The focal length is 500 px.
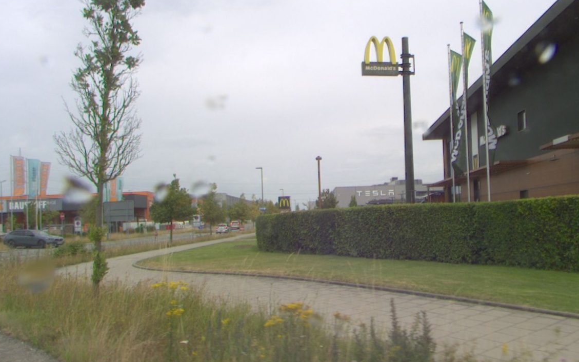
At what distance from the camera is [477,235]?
12.5 metres

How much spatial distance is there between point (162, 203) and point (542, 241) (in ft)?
104

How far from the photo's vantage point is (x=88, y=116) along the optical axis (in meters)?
8.24

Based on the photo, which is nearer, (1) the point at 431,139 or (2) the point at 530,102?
(2) the point at 530,102

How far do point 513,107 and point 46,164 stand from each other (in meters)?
57.6

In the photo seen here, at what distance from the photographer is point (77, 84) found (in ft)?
28.4

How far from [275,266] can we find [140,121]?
6.18 meters

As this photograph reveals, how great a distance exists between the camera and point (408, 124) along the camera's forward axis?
54319mm

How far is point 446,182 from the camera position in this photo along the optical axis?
44.9m

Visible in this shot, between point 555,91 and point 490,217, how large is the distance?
1499cm

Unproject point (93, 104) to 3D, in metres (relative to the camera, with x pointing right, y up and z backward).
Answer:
(-3.15, 1.17, -8.55)

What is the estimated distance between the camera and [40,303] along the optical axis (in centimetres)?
791

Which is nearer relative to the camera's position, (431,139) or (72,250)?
(72,250)

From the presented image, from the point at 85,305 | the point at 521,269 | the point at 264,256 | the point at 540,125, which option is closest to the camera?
the point at 85,305

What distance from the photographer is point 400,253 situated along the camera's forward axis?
14.6 metres

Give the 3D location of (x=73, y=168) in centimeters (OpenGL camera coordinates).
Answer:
(-341, 18, -842)

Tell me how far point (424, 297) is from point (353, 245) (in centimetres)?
780

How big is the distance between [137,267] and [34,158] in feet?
179

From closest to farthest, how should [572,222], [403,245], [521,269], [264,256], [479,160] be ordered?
[572,222], [521,269], [403,245], [264,256], [479,160]

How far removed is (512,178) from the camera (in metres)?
30.0

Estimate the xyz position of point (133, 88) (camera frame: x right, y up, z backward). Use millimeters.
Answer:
(-2549, 1453, -8705)

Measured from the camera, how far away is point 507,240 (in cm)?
1180

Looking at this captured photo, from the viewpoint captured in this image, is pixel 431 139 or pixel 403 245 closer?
pixel 403 245
